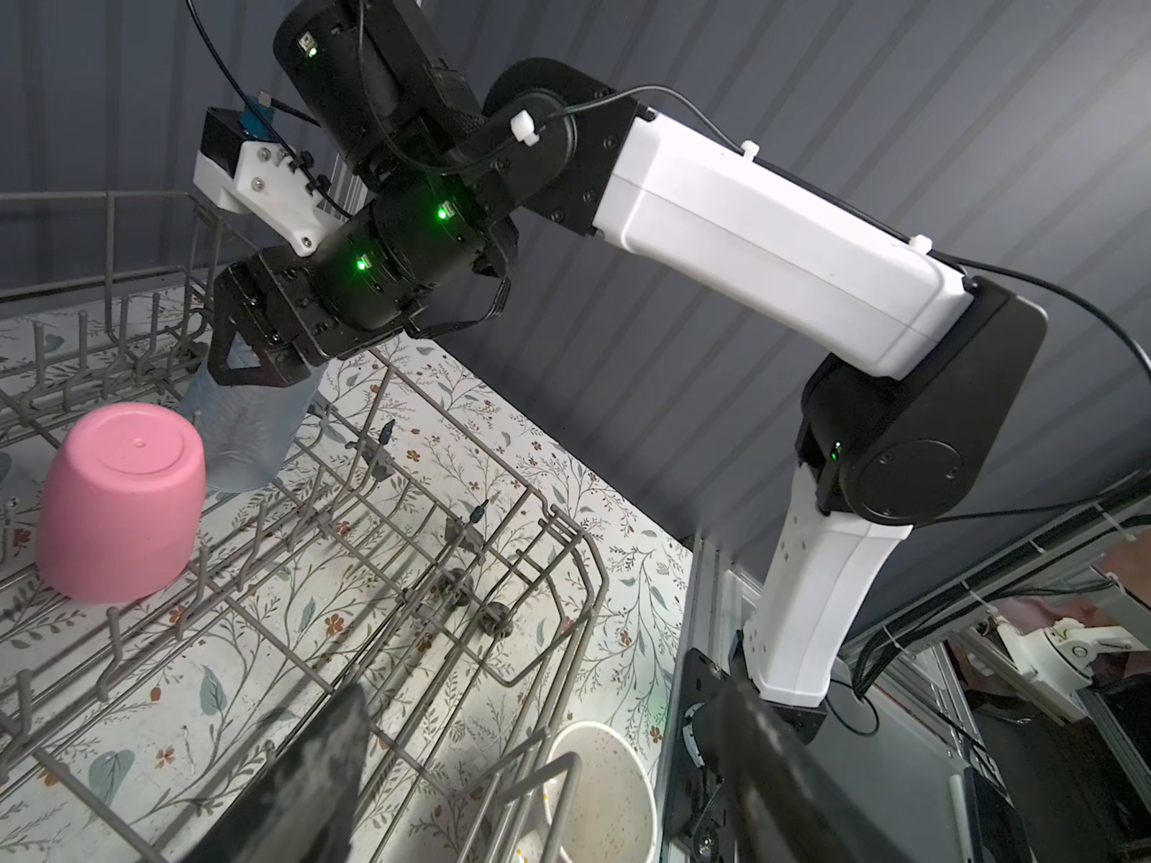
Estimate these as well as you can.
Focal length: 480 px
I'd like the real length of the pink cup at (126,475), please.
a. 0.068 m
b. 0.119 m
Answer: b. 0.119 m
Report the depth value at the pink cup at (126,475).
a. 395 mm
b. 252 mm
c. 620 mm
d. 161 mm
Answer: b. 252 mm
